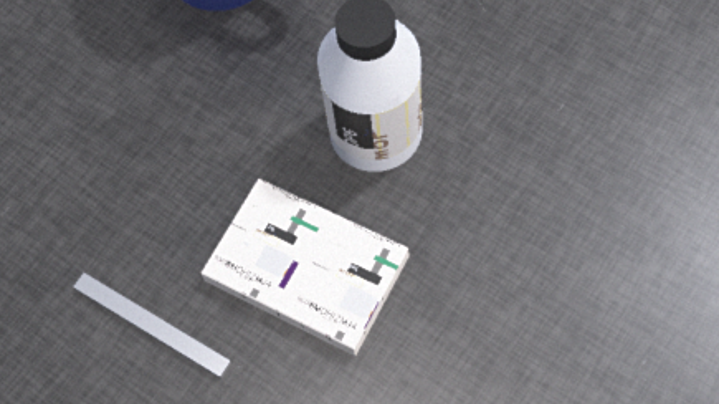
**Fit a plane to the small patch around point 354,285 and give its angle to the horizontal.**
around 0 deg

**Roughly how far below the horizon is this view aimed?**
around 66 deg

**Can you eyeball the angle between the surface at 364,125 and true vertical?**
around 0 deg

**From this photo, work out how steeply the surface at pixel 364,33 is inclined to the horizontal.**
around 0 deg

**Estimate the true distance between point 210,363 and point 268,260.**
around 6.1cm

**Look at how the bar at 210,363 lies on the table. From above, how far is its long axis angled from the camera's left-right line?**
around 31 deg

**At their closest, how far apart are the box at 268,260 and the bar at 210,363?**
around 3.0cm

